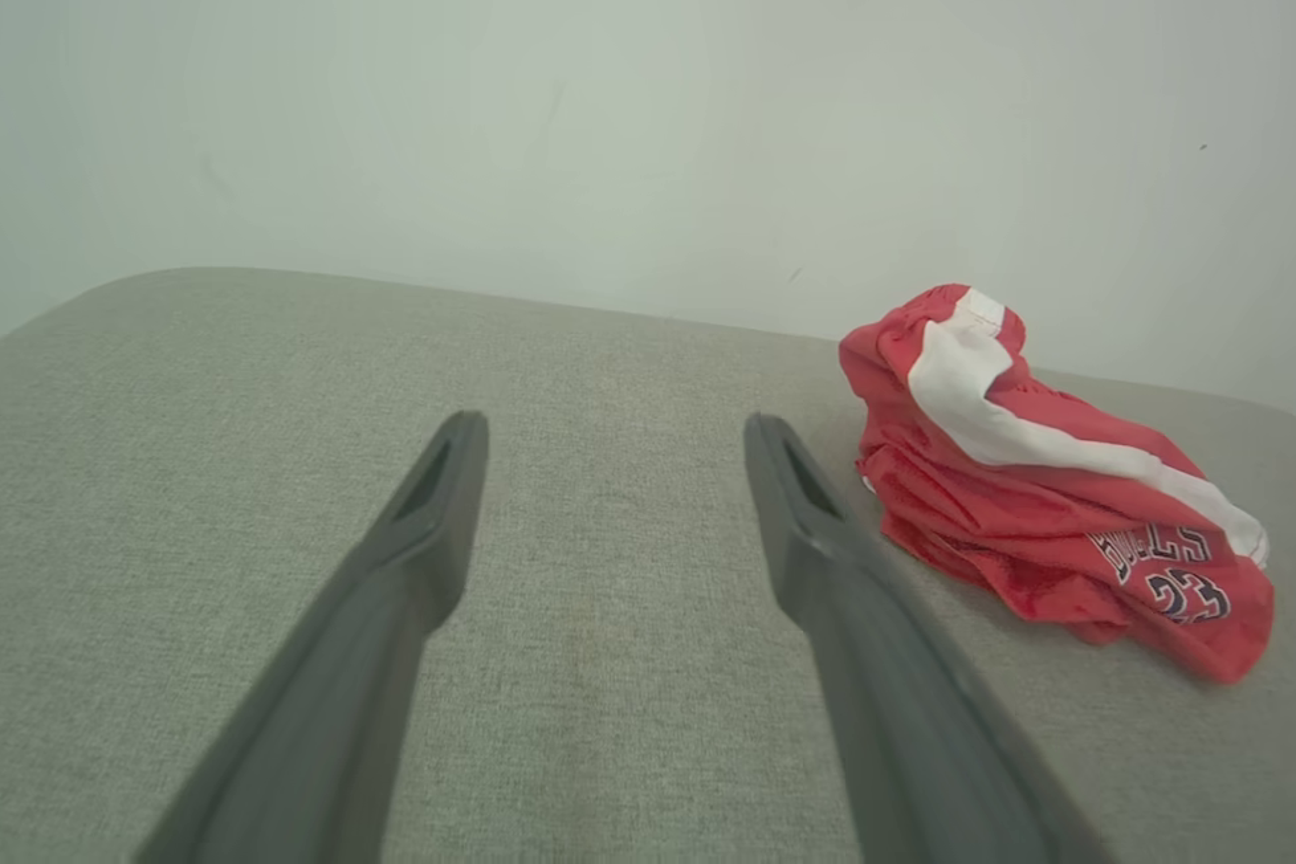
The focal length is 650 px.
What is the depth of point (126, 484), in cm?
26.2
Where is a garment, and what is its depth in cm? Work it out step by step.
Location: (1048, 494)
Edge pixels: (846, 337), (1249, 669)
Span in pixels = sqrt((1249 - 846)**2 + (669 - 337)**2) = 522 px
Actual span ~ 20.5 cm
Depth = focal length * actual span / span in pixels = 650 * 20.5 / 522 = 25.5 cm
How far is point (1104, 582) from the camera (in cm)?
24.4
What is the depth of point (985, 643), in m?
0.245
